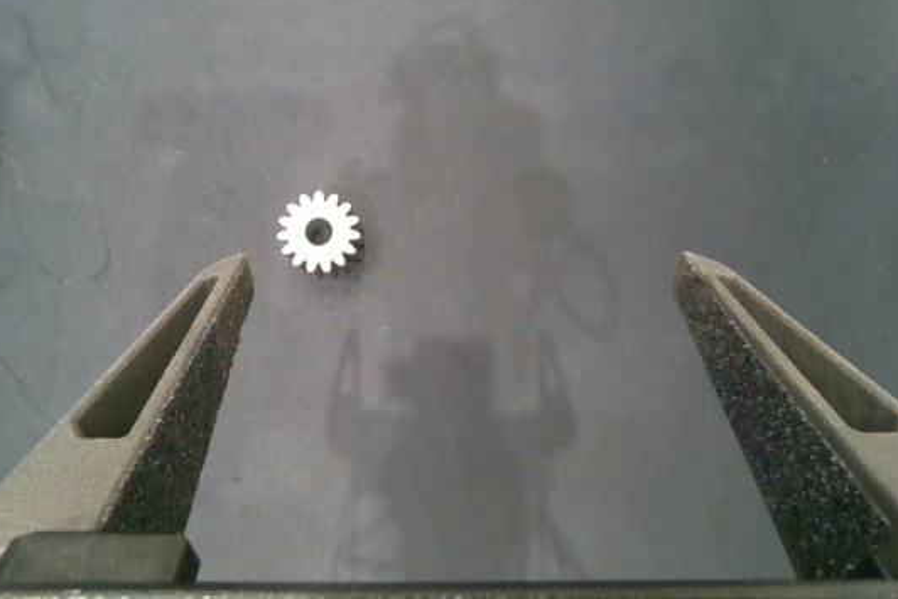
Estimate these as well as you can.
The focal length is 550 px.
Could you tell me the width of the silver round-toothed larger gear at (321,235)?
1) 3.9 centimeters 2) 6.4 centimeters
1
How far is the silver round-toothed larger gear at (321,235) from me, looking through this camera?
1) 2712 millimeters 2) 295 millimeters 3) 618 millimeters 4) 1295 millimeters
2
